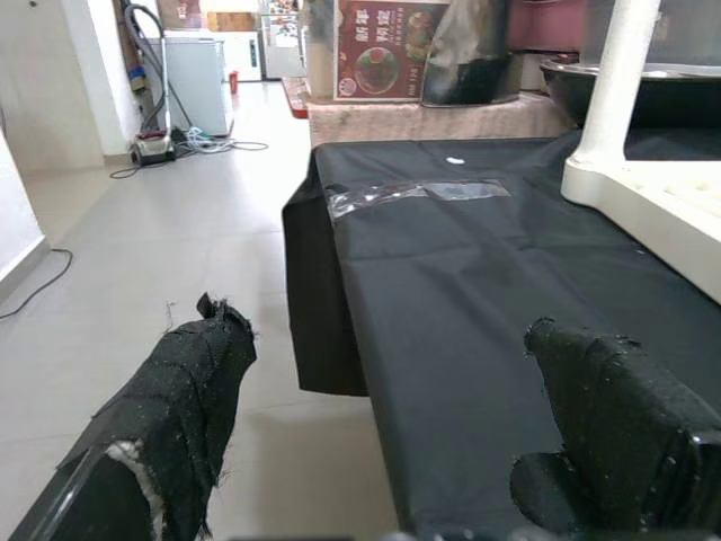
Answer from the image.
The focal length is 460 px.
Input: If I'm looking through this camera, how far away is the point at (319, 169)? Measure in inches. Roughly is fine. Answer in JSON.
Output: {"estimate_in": 21}
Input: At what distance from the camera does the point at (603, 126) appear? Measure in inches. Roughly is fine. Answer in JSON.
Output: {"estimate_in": 16}
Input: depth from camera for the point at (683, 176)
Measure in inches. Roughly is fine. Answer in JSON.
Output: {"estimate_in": 17}
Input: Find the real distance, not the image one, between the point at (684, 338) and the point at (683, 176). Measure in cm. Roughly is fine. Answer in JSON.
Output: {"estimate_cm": 25}
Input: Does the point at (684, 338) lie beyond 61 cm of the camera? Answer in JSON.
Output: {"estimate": false}
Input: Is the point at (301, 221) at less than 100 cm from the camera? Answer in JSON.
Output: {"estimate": true}
